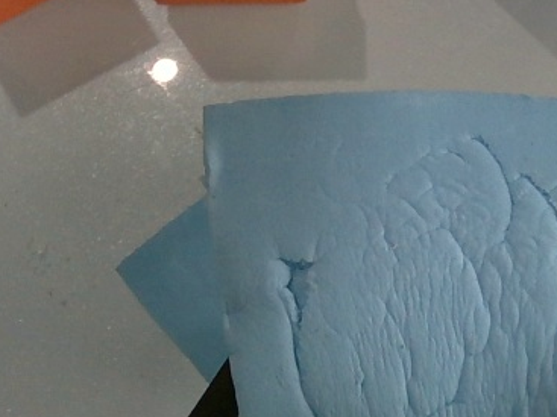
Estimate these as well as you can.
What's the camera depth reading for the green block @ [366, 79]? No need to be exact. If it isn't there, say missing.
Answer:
missing
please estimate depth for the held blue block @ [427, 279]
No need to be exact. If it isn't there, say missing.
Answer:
The held blue block @ [427, 279] is at a depth of 7 cm.
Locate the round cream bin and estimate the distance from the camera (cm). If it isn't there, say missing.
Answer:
missing
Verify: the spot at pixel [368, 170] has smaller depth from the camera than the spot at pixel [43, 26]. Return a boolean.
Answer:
True
